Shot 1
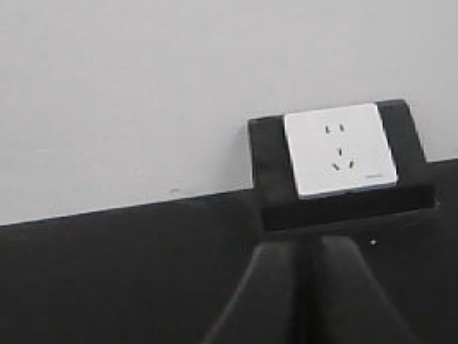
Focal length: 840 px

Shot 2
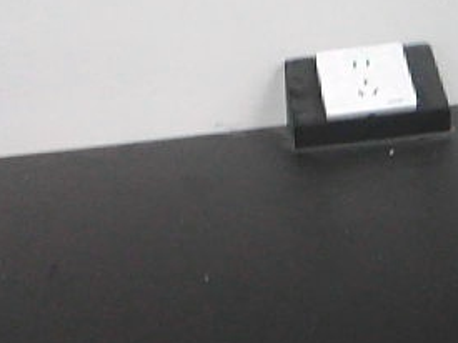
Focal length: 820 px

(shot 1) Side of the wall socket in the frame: right.
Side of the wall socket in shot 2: right.
